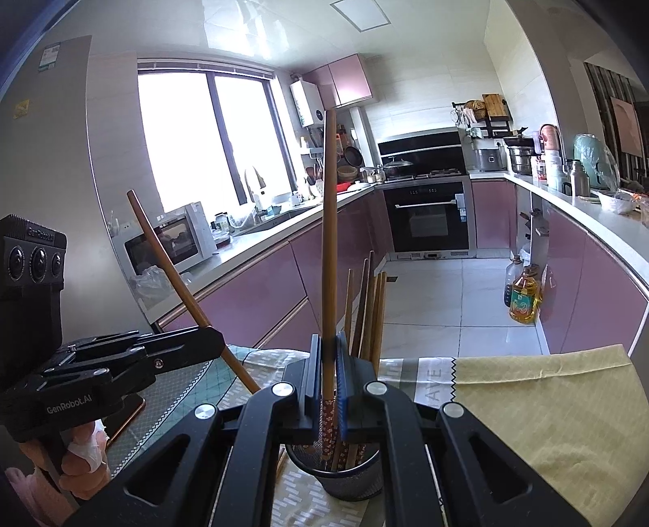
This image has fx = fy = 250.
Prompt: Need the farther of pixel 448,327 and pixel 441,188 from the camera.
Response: Pixel 441,188 is deeper.

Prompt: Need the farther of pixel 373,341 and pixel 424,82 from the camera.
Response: Pixel 424,82 is deeper.

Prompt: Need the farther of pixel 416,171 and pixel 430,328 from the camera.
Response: Pixel 416,171 is deeper.

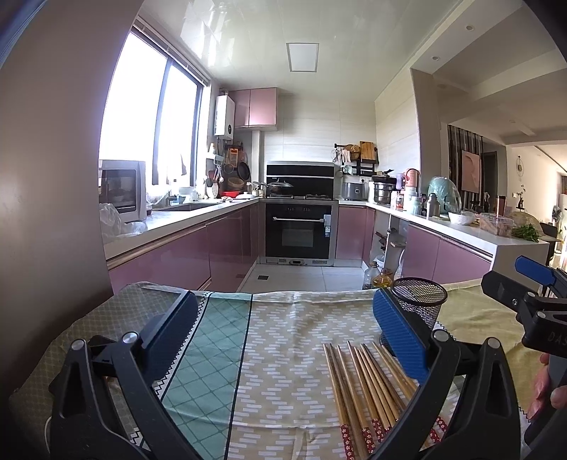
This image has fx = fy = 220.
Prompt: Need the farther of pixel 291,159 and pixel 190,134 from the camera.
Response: Pixel 291,159 is deeper.

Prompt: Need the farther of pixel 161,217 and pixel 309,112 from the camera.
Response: Pixel 309,112 is deeper.

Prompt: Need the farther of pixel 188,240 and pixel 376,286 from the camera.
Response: Pixel 376,286 is deeper.

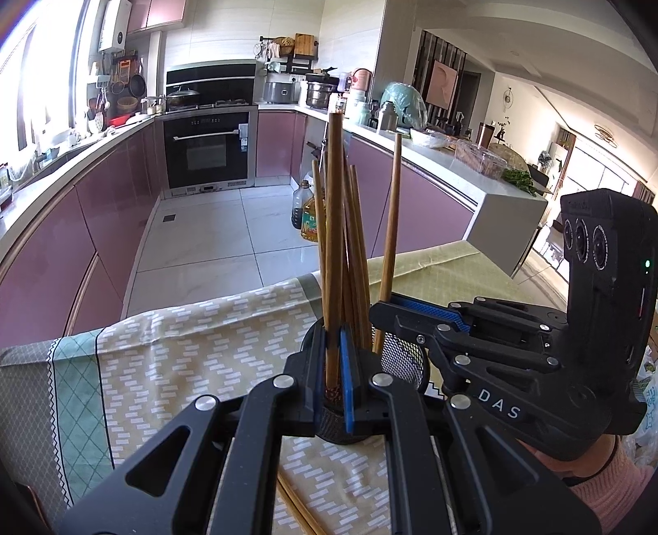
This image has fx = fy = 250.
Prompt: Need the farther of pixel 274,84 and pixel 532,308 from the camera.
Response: Pixel 274,84 is deeper.

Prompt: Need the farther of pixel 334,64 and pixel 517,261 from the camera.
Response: Pixel 334,64 is deeper.

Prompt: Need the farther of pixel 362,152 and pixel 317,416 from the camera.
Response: Pixel 362,152 is deeper.

